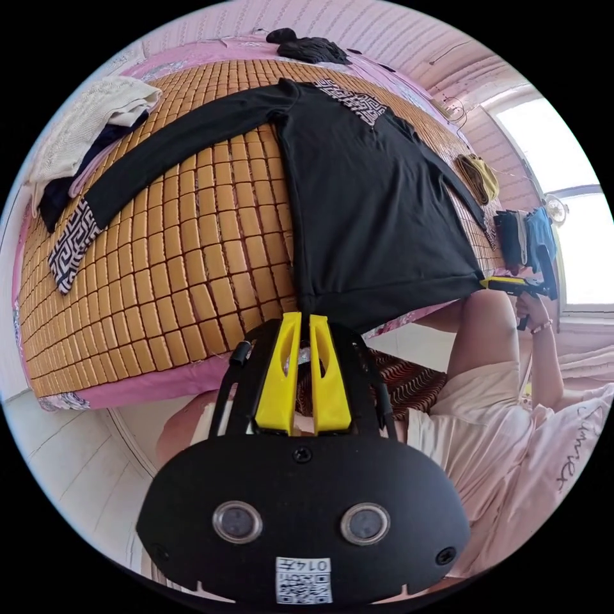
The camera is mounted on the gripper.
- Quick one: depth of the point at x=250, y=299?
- ~19 centimetres
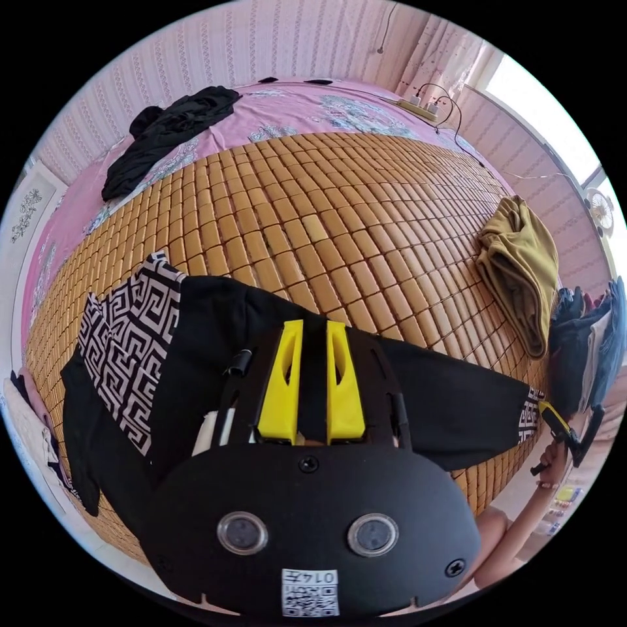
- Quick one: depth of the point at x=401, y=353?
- ~17 centimetres
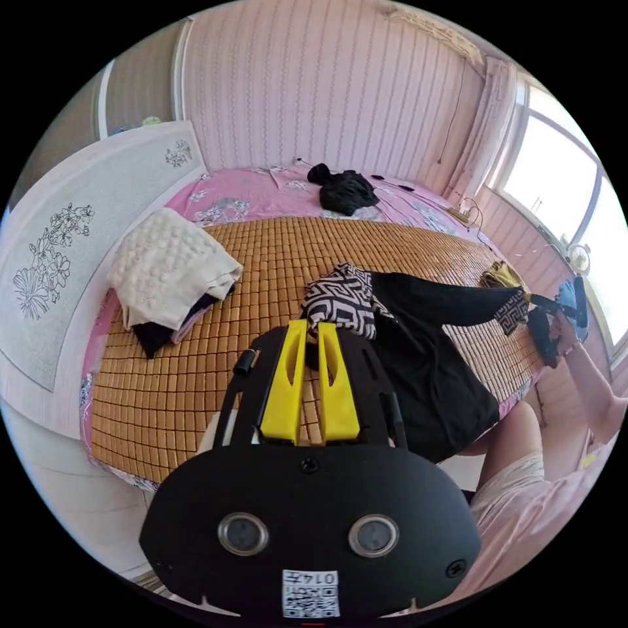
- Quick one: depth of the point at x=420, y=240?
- ~71 centimetres
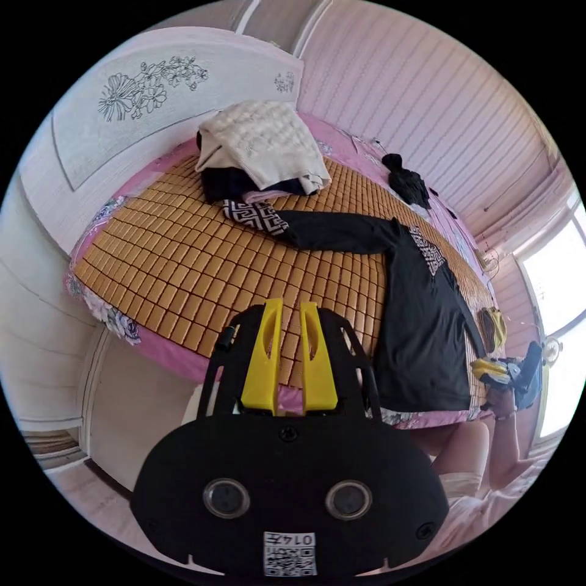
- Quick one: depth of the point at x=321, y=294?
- ~31 centimetres
